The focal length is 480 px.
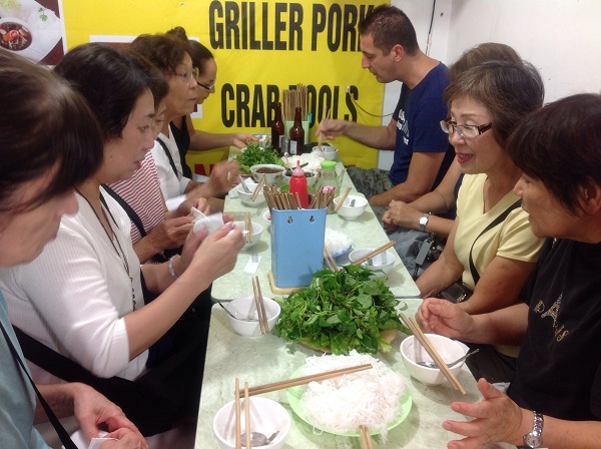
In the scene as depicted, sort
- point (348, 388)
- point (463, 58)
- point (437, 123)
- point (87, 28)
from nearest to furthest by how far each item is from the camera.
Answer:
point (348, 388), point (463, 58), point (437, 123), point (87, 28)

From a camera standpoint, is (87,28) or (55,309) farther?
(87,28)

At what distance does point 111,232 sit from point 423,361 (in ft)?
3.17

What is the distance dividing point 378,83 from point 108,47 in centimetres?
273

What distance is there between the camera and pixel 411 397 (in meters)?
1.07

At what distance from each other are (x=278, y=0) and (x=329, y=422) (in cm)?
330

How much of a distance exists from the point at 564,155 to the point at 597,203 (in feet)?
0.40

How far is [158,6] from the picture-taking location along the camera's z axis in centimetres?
349

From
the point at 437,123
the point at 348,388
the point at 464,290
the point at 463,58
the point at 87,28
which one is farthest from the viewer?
the point at 87,28

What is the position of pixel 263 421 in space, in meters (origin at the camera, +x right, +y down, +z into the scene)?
(-0.08, 0.41, 0.99)

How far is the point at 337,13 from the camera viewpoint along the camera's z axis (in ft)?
11.7

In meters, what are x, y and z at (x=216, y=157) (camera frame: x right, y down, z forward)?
(-0.70, -0.56, 3.99)

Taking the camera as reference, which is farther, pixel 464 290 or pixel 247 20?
pixel 247 20

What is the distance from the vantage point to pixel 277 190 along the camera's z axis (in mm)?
1448

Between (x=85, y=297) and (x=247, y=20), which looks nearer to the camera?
(x=85, y=297)

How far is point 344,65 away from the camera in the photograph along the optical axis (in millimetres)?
3717

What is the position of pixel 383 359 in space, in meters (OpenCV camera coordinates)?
(0.21, 0.34, 1.22)

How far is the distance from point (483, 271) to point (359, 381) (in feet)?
2.81

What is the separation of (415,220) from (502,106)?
2.99ft

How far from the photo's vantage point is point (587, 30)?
6.75 feet

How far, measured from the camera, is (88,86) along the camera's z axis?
1302 mm

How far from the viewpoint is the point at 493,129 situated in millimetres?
1627

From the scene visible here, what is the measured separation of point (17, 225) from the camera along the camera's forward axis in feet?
2.46
